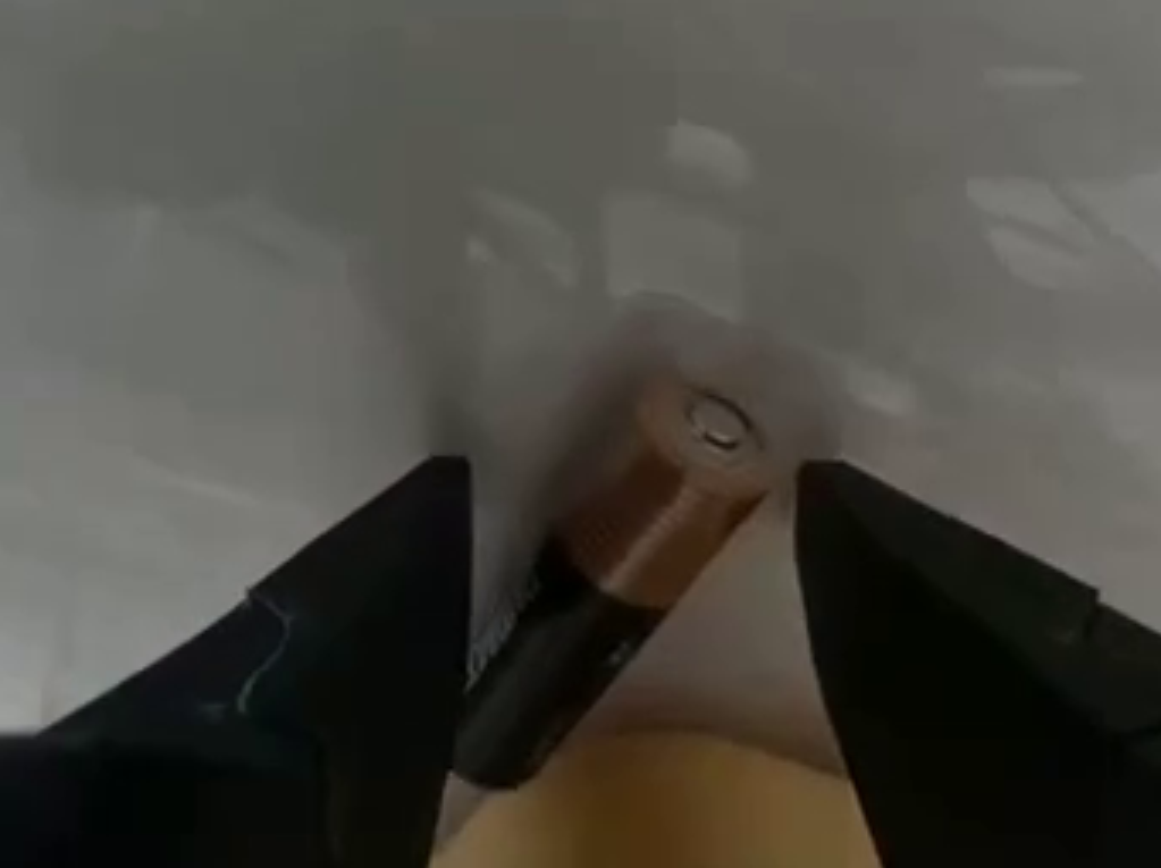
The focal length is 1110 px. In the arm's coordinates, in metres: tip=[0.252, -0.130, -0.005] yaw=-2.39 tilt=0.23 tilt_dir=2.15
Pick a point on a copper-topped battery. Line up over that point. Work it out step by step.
Copper-topped battery: pixel (594, 583)
Going straight down, the gripper lands at: (631, 498)
Offset right in the picture ≈ -0.004 m
Offset up in the picture ≈ -0.003 m
Picture right, in the arm's axes = (cos(yaw), sin(yaw)) = (cos(-2.39), sin(-2.39)) = (-0.731, -0.683)
Picture up, in the arm's axes = (-sin(yaw), cos(yaw)) = (0.683, -0.731)
Move = offset right × picture right + offset up × picture up = -0.004 × (-0.731, -0.683) + (-0.003) × (0.683, -0.731) = (0.001, 0.005) m
New position = tip + move = (0.252, -0.130) + (0.001, 0.005) = (0.253, -0.125) m
Length of the move = √(0.001² + 0.005²) = 0.005 m
Already lined up (within 0.02 m)? 0.005 < 0.02, so yes
